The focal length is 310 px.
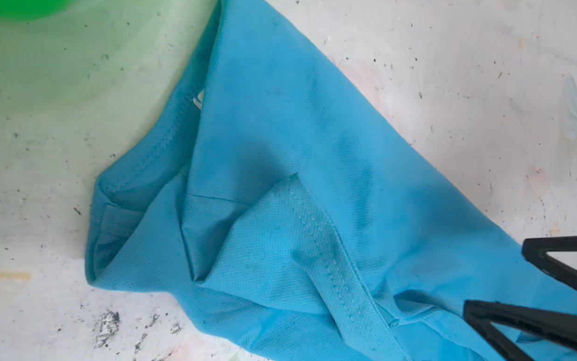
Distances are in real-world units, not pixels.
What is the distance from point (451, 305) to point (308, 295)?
158 mm

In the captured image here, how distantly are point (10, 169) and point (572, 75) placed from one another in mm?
612

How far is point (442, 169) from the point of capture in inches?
12.18

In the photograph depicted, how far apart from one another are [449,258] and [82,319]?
0.283 m

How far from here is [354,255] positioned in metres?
0.226

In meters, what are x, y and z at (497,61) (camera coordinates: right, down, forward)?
(0.225, -0.119, 0.373)

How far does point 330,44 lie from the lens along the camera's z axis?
255 millimetres

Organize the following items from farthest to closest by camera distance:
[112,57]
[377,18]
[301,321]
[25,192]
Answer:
[377,18], [301,321], [112,57], [25,192]

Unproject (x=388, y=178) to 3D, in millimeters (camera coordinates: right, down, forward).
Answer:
(74, -1, 245)

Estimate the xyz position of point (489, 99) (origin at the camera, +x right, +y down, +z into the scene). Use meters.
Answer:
(0.210, -0.079, 0.359)

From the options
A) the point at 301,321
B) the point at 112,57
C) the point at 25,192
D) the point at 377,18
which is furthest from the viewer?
the point at 377,18

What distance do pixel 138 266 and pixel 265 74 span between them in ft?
0.434

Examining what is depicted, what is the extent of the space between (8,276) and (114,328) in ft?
0.182

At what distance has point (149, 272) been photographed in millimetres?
149

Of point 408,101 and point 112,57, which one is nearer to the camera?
point 112,57

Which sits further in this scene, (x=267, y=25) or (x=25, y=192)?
(x=267, y=25)

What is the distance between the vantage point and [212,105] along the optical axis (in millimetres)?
188

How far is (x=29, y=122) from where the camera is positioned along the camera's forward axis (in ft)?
0.492

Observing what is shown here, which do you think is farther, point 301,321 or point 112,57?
point 301,321

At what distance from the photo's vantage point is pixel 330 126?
22.5 centimetres

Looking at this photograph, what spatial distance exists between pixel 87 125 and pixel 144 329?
4.32 inches

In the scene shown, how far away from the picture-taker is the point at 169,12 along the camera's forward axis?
193mm

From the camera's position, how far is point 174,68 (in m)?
0.191
